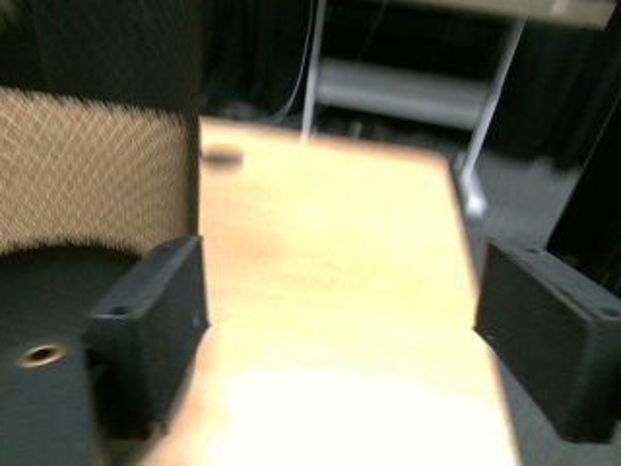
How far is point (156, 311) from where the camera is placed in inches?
2.82

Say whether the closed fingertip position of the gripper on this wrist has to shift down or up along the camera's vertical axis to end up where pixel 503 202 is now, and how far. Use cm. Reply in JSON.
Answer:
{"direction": "up", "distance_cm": 13.0}

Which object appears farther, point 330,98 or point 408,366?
point 330,98

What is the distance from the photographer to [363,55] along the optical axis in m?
1.874

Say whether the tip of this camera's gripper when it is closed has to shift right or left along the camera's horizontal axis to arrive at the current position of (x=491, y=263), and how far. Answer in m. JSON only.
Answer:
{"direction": "right", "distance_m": 0.034}

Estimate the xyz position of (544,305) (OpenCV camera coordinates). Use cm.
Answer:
(4.4, 1.4, 7.9)

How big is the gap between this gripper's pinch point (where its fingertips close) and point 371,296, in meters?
0.204

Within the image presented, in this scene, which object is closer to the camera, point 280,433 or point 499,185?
point 280,433

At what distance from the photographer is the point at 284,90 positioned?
6.730 feet

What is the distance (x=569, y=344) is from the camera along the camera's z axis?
0.072m

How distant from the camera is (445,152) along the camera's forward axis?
6.650 ft

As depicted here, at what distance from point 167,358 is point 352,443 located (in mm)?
174

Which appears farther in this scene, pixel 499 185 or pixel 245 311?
pixel 499 185

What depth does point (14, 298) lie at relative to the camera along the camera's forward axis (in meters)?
0.246

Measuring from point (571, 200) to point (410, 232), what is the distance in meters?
1.022

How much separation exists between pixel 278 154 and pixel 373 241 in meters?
0.172

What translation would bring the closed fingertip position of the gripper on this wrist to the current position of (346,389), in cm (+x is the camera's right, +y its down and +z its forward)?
(1.3, 8.4, 13.3)

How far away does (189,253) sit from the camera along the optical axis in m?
0.091

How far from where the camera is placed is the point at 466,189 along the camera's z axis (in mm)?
1737

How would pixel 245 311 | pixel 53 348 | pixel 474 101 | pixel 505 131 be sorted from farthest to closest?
pixel 505 131 > pixel 474 101 > pixel 245 311 > pixel 53 348

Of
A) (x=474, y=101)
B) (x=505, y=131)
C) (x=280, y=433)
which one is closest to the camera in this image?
(x=280, y=433)

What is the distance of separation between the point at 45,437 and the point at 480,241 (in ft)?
5.170

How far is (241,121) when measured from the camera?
6.897 feet

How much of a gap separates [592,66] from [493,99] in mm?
478

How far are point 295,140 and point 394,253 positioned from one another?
0.221 m

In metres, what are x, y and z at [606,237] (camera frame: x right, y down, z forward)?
(0.840, 0.014, 1.197)

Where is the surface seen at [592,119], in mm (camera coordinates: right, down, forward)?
(1253, -504, 1868)
